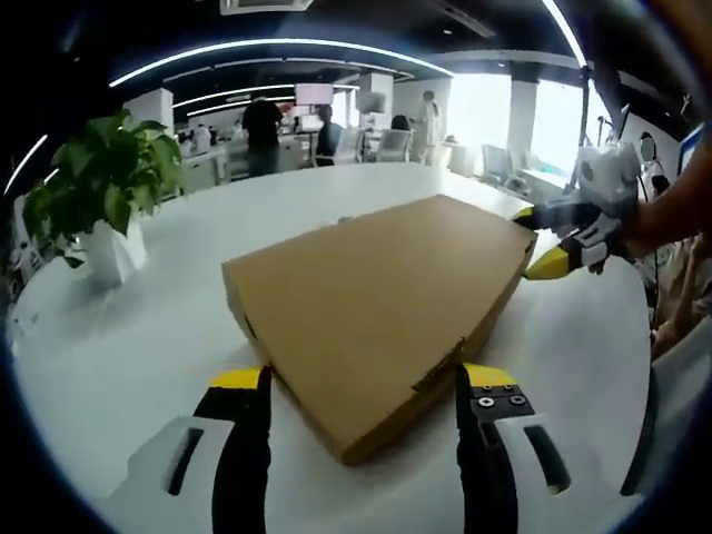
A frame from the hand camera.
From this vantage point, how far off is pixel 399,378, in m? The depth is 0.090 meters.
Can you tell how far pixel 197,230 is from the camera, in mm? The depth is 417 millimeters.
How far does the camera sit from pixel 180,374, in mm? The camera is 157 millimeters from pixel 180,374.
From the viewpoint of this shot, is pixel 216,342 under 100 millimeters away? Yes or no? no
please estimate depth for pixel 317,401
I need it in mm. The depth is 80 millimeters.
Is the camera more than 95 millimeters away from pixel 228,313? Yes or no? yes
